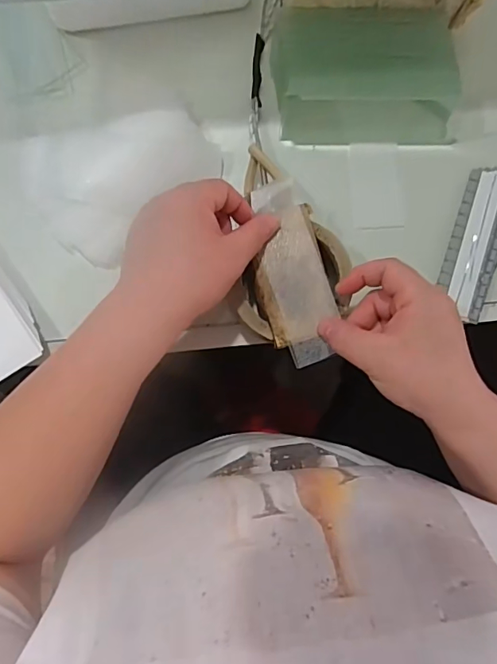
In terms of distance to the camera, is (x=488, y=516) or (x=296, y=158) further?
(x=296, y=158)

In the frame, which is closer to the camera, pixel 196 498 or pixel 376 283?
pixel 196 498

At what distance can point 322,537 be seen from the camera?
0.908 ft

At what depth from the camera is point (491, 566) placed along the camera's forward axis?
0.836 ft

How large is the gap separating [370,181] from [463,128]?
0.317 ft

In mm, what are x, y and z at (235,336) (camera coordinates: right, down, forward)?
(-11, 4, 407)

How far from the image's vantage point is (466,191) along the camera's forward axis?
42.4cm

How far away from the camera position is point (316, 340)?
36.2 centimetres

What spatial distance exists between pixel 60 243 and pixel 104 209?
0.044 metres

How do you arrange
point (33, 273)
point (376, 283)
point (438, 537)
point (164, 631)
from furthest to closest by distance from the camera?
point (33, 273) > point (376, 283) > point (438, 537) > point (164, 631)

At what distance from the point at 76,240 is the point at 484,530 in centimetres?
35.0

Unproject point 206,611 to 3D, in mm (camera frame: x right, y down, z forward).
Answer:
(-20, 131, 231)

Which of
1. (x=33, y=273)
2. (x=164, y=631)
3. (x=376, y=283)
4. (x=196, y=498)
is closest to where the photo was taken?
(x=164, y=631)

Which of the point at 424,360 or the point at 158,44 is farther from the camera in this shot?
the point at 158,44

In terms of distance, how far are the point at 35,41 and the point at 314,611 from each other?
0.460 metres

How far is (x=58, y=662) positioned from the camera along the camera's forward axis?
22.4cm

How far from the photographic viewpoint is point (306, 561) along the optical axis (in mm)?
261

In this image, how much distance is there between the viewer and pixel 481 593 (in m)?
0.238

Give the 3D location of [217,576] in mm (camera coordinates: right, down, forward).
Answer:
(-16, 123, 247)

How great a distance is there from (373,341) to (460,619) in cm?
15.8

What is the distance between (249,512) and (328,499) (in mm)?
50

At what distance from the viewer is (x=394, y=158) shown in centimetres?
42.2

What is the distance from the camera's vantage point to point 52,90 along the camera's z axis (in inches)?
15.91
